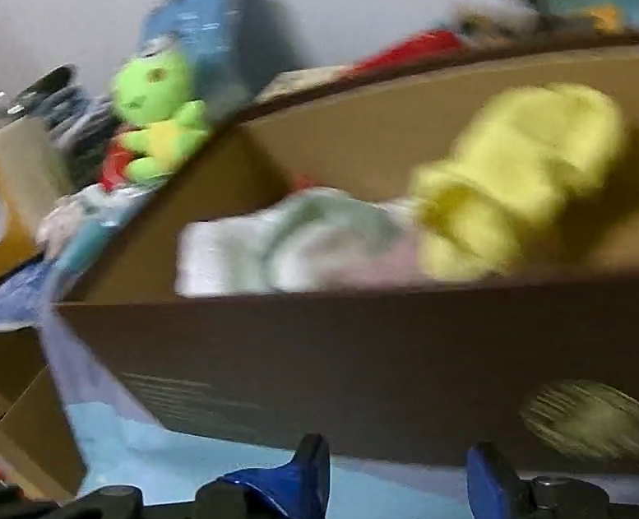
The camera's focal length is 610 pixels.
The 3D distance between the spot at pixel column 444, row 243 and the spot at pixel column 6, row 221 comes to 72.0 cm.
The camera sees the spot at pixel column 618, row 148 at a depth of 29.5 cm.
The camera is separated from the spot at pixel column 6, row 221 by 79.6 cm.
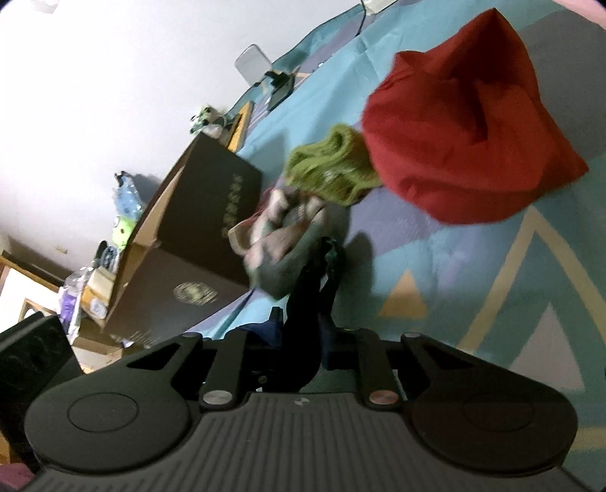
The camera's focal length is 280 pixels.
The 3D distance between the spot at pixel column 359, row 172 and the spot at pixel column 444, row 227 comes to 6.6 cm.
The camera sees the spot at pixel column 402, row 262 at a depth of 16.9 cm.
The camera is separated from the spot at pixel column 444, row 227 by 15.6 cm.
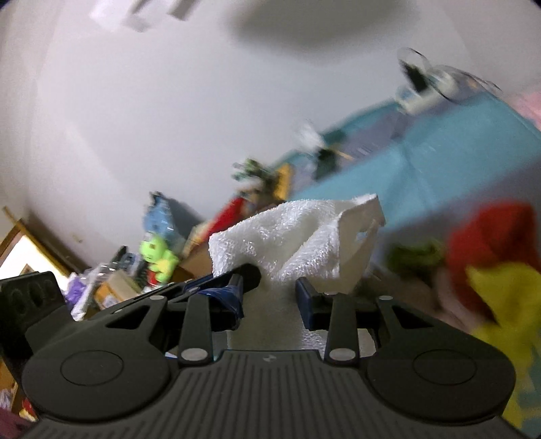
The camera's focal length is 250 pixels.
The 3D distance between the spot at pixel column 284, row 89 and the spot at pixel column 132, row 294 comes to 90.6 cm.
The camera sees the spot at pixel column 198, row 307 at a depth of 8.0 cm.
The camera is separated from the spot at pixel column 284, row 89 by 62.4 cm.
